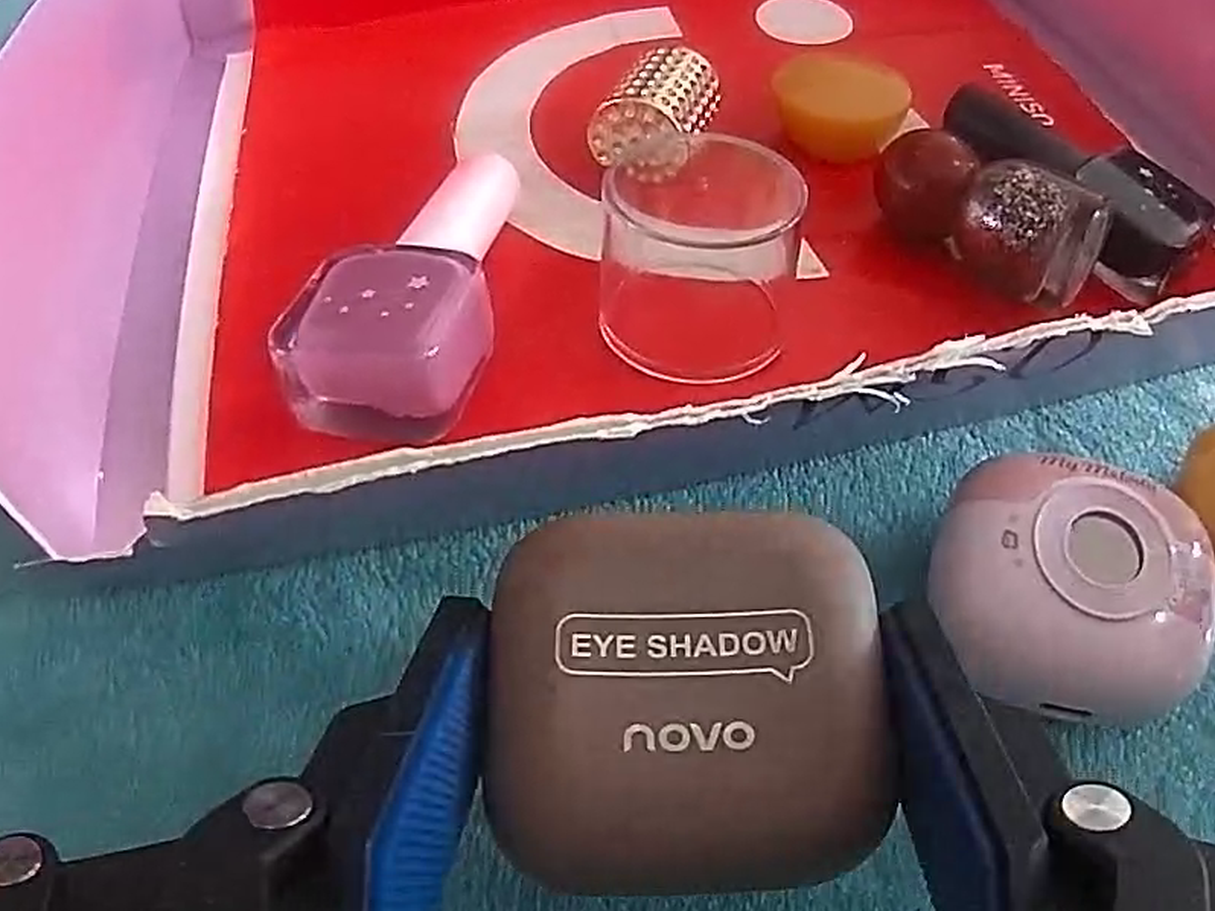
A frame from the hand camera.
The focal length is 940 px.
Q: The shallow lilac cardboard box at x=23, y=310 is the target. Which way does the brown rounded case at x=692, y=728 have to move in the image to reach it, right or left?
A: Left
Q: Would the robot find the brown rounded case at x=692, y=728 too wide for its fingers, which open to 9 cm? (Y/N)
A: N
Q: Should the shallow lilac cardboard box at x=23, y=310 go down or up in the frame in order to reach the brown rounded case at x=692, y=728?
A: Down
